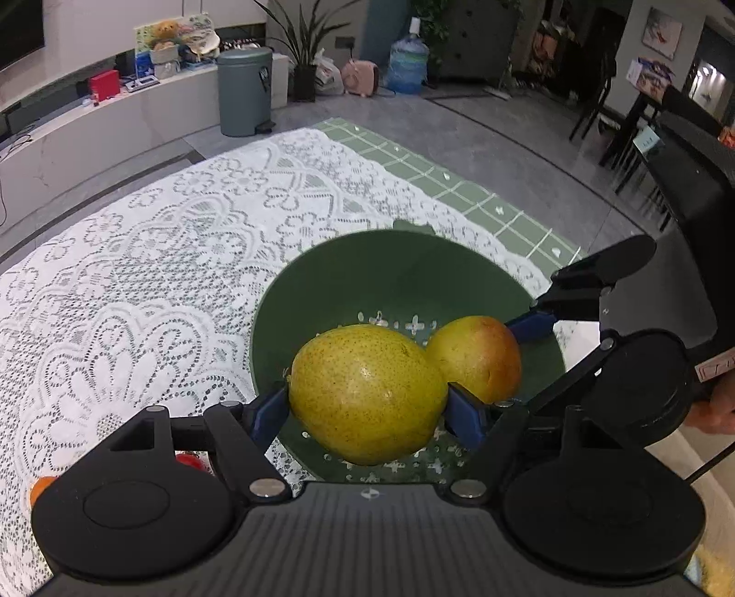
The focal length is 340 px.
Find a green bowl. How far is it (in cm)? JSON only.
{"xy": [409, 283], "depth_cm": 27.9}
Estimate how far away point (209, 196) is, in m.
0.386
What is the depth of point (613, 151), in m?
1.957
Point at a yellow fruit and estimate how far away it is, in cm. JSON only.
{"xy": [366, 392], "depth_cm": 11.9}
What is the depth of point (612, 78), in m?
1.793
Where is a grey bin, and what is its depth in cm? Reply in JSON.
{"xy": [243, 71], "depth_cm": 111.5}
